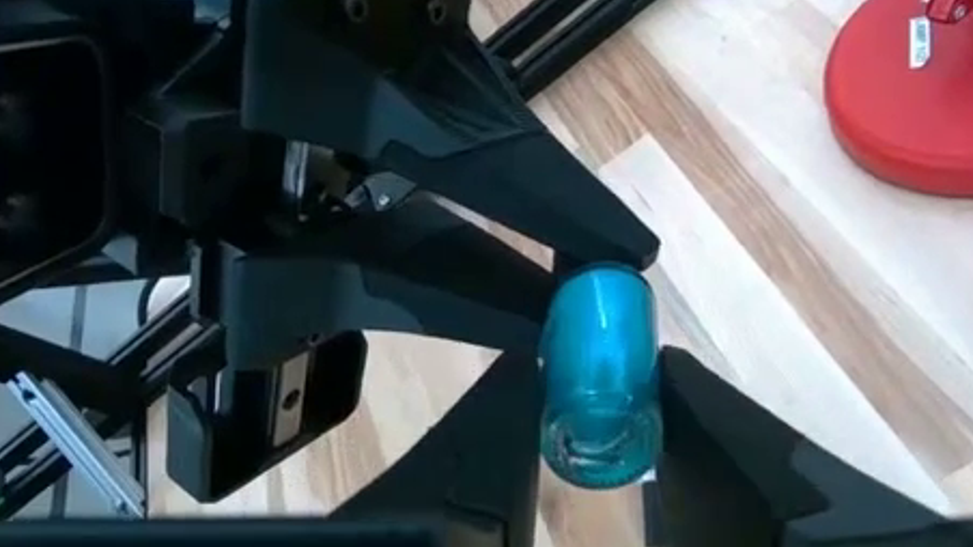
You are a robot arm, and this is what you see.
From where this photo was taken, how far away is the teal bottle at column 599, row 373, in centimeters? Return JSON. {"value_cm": 9.4}
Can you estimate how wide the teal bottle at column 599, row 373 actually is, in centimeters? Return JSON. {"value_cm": 1.5}
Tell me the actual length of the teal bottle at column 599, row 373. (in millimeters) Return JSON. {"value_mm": 33}
